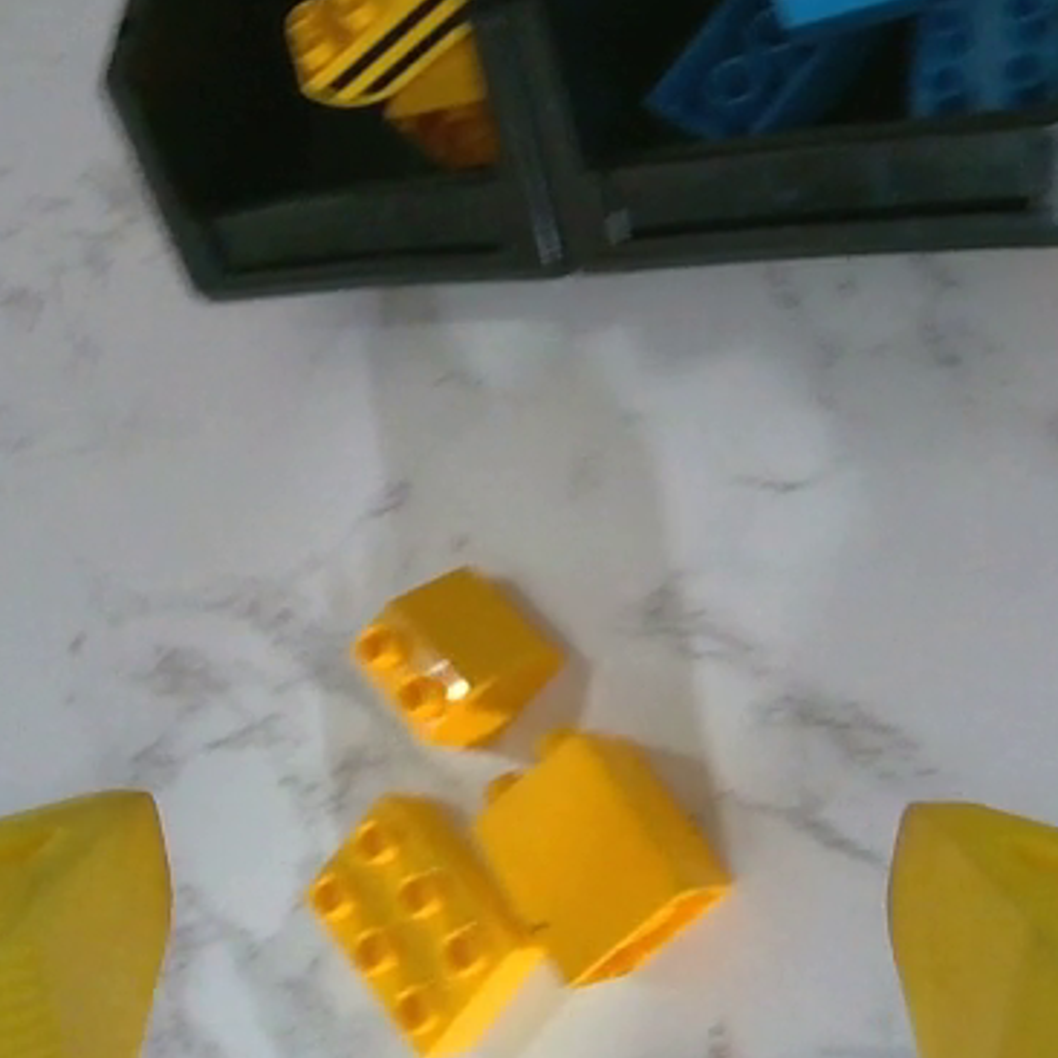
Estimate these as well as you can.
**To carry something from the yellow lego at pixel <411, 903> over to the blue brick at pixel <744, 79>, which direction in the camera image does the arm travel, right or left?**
right

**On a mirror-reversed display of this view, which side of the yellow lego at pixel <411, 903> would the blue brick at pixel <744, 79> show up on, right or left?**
left

